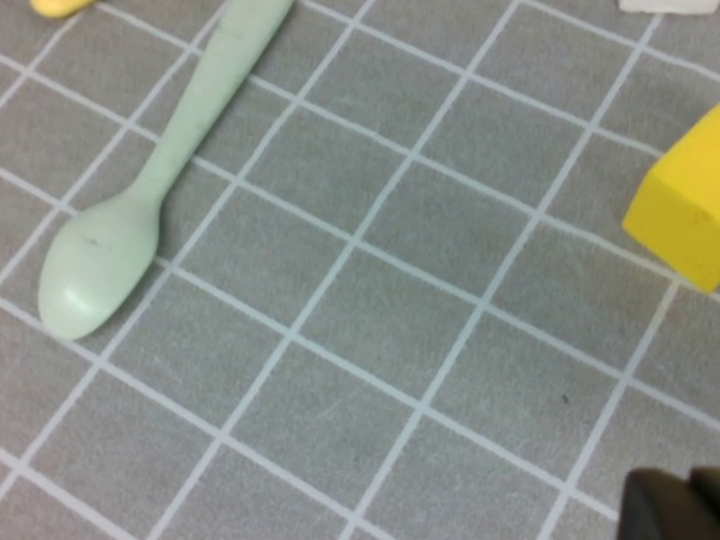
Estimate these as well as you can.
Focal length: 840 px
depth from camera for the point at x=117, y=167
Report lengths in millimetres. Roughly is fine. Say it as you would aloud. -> three hundred three millimetres
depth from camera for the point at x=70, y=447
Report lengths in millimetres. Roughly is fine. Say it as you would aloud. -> two hundred sixty millimetres
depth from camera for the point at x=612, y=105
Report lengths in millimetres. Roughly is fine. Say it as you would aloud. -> three hundred four millimetres
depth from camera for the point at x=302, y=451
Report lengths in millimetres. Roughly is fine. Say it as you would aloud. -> two hundred fifty-five millimetres
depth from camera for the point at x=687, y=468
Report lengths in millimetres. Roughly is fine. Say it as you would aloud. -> two hundred forty-seven millimetres
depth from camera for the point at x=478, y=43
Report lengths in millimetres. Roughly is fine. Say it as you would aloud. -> three hundred nineteen millimetres
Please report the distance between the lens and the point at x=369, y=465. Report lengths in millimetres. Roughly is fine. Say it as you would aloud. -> two hundred fifty-two millimetres
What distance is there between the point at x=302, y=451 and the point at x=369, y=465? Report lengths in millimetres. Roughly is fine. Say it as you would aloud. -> twenty-one millimetres
